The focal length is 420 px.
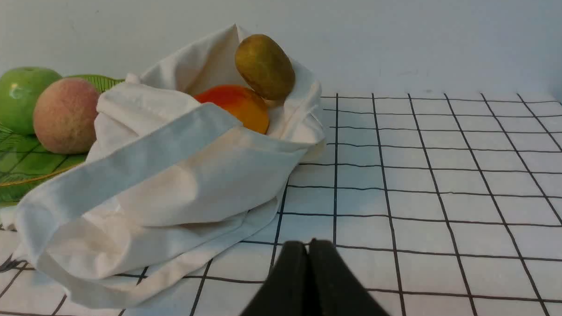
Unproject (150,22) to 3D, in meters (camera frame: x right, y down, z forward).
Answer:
(-0.147, -0.152, 0.477)

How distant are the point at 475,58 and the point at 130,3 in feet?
1.293

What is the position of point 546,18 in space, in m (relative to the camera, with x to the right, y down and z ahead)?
(0.288, -0.152, 0.457)

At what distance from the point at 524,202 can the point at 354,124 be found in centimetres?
17.3

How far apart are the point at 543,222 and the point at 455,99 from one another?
0.204 metres

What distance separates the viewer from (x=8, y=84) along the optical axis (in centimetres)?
39.3

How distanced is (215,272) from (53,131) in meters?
0.195

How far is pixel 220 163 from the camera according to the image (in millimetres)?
257

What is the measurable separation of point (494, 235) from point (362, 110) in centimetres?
20.3

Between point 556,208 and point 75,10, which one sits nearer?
point 556,208

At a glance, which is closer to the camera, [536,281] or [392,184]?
[536,281]

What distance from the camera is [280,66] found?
351mm

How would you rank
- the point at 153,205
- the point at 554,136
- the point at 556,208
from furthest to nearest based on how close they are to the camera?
1. the point at 554,136
2. the point at 556,208
3. the point at 153,205

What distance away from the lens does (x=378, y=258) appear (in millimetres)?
292

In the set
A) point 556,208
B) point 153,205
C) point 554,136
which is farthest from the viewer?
point 554,136

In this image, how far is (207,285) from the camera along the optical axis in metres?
0.275

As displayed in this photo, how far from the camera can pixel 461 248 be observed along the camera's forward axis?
0.301 metres

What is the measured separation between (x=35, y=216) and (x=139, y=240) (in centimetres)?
7.9

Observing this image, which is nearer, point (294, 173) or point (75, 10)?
point (294, 173)

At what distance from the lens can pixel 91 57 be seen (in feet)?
1.663

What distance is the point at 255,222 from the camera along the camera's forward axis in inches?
12.52

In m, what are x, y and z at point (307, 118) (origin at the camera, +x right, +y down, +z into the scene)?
(0.020, -0.029, 0.313)

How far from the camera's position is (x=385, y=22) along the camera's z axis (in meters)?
0.468
